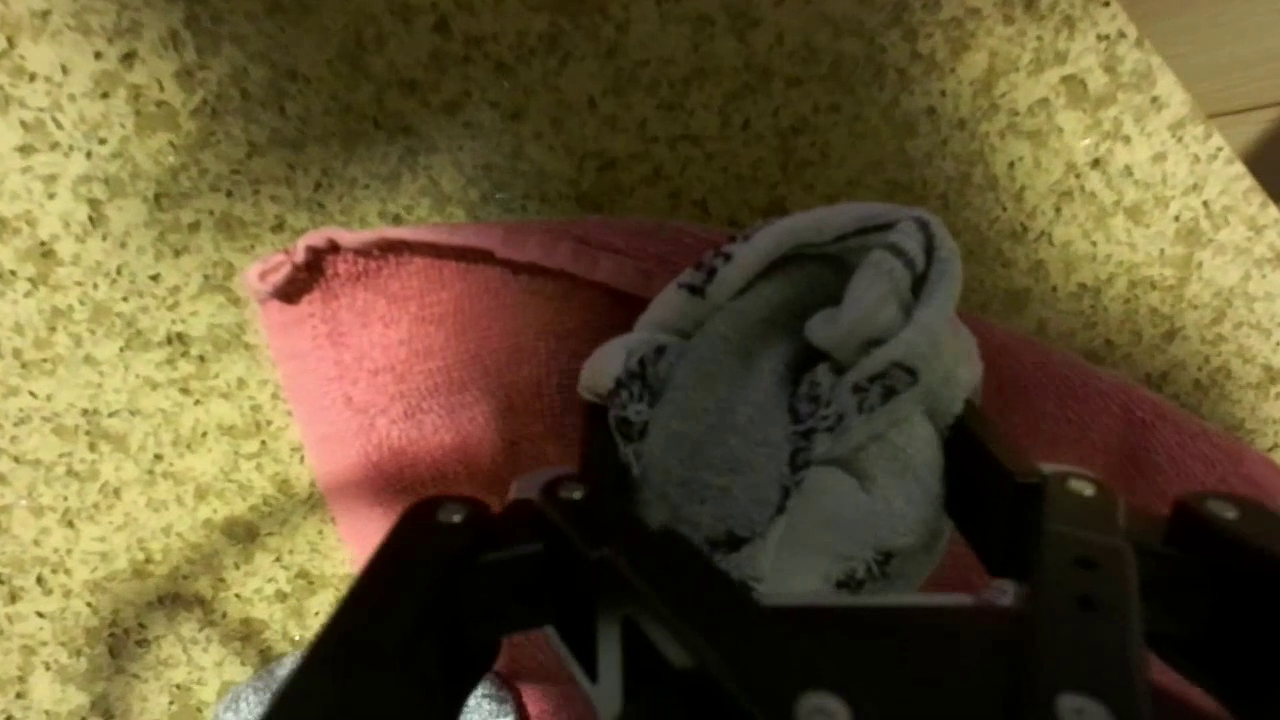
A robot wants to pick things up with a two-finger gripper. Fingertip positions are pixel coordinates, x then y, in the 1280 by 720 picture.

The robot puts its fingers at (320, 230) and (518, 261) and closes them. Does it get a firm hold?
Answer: No

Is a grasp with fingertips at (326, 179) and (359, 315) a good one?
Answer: Yes

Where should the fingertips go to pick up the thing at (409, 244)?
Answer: [[415, 173], [432, 312]]

